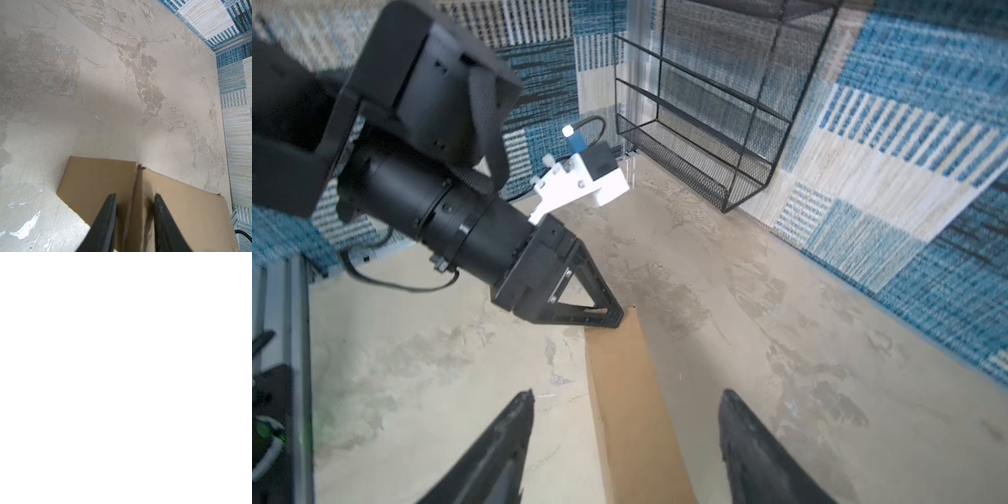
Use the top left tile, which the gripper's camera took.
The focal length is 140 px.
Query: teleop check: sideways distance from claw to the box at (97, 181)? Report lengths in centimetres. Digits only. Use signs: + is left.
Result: +3
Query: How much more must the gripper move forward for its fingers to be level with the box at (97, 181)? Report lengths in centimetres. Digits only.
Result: 3
